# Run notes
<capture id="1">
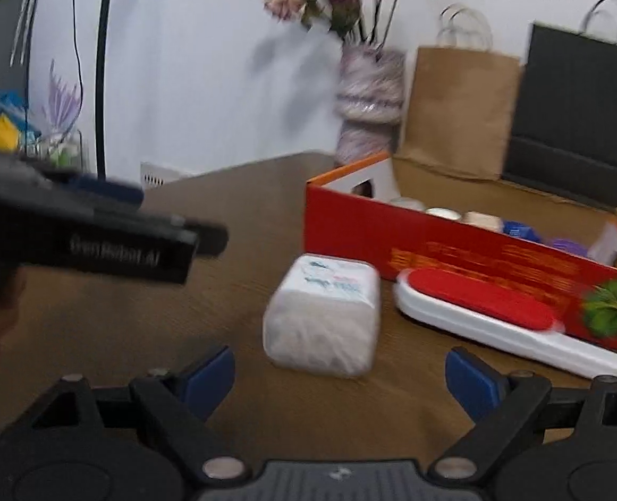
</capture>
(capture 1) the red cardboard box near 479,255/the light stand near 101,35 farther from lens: the light stand
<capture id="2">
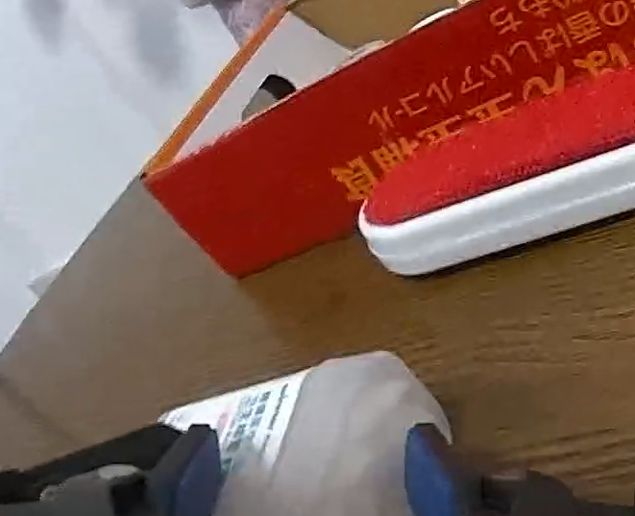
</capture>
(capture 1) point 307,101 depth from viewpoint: 87.5 centimeters
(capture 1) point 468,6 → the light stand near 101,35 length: 79.7 centimeters
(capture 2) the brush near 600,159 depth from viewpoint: 20.0 centimeters
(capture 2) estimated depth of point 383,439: 13.9 centimeters
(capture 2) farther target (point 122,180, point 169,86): point 122,180
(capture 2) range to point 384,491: 13.4 centimeters
